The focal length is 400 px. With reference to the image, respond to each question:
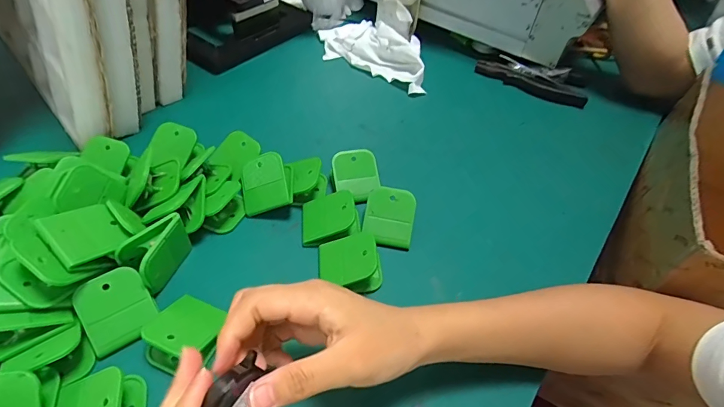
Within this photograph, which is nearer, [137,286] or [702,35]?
[137,286]

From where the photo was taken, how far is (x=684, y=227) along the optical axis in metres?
0.319

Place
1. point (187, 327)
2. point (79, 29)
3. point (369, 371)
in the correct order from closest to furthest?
point (369, 371) < point (187, 327) < point (79, 29)

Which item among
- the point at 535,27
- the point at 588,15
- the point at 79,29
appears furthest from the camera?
the point at 535,27

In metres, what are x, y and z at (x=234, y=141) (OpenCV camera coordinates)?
(-0.135, -0.065, 0.423)

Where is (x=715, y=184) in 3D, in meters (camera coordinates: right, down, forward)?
(0.481, -0.026, 0.546)

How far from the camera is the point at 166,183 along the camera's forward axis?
36.7cm

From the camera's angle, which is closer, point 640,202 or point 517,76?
point 640,202

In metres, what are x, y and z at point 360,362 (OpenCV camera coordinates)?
(-0.001, 0.086, 0.218)

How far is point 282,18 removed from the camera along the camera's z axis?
0.610 metres

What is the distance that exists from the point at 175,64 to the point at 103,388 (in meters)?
0.351

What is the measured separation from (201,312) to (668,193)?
0.419 metres

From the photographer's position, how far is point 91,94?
38.8 centimetres

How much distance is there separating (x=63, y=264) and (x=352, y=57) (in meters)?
0.445

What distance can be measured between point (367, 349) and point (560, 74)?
518 mm

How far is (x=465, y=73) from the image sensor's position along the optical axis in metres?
0.595

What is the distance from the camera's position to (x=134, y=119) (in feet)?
1.446

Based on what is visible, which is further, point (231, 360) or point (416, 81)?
point (416, 81)

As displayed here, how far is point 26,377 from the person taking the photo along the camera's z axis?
0.839ft

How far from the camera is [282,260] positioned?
392mm

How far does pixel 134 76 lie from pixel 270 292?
0.314 meters

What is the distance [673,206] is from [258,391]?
1.200 feet

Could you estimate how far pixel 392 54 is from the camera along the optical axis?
1.857 ft
